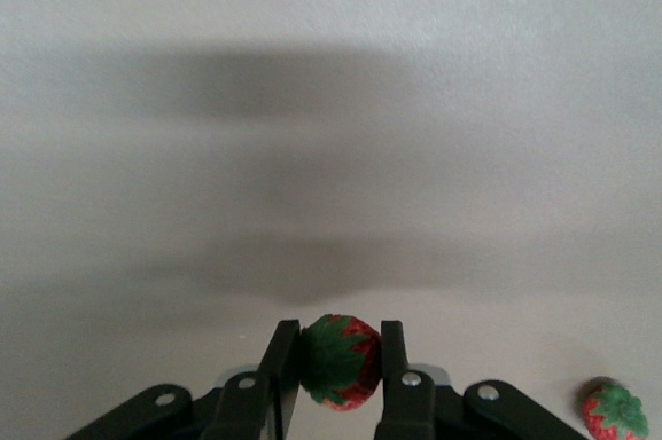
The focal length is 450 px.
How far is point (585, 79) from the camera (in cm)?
20.8
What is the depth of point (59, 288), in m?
0.23
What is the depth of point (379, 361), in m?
0.15
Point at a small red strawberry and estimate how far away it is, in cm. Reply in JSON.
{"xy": [340, 347], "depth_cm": 15.5}
